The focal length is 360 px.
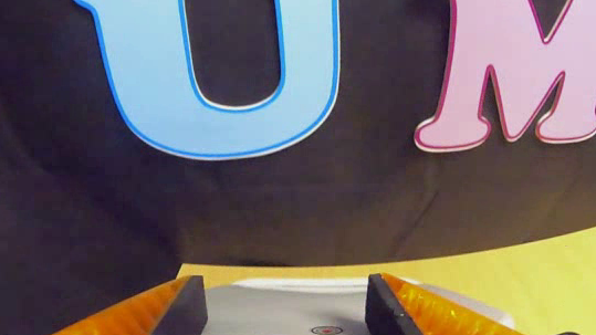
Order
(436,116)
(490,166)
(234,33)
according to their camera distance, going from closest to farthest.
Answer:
(234,33)
(436,116)
(490,166)

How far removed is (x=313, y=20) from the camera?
1.200ft

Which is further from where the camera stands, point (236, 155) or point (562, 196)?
point (562, 196)

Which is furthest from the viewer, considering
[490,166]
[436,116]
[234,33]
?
[490,166]

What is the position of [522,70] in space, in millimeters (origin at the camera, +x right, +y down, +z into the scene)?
(309, -142, 396)

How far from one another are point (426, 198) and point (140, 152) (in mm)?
444

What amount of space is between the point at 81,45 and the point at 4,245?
0.463 m

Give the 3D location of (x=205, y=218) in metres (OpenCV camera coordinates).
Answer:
(-0.149, 0.095, 0.553)

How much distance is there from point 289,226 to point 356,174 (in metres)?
0.153

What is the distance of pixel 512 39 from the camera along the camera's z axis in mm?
371

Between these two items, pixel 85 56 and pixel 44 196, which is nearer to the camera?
pixel 85 56

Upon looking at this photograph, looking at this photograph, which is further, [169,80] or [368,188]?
[368,188]

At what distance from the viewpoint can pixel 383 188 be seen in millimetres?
529

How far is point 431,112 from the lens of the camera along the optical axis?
441 mm

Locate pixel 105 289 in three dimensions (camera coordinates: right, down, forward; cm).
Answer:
(-40.9, 30.9, 64.5)

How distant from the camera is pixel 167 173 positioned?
0.487 m

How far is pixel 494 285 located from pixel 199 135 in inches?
24.28

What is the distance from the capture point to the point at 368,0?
1.166 feet

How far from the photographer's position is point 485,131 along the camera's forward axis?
18.05 inches

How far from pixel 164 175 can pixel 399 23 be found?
1.291 ft

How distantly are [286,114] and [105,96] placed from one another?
242 millimetres

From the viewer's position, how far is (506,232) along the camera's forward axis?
62.1cm

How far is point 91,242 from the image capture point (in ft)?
1.888
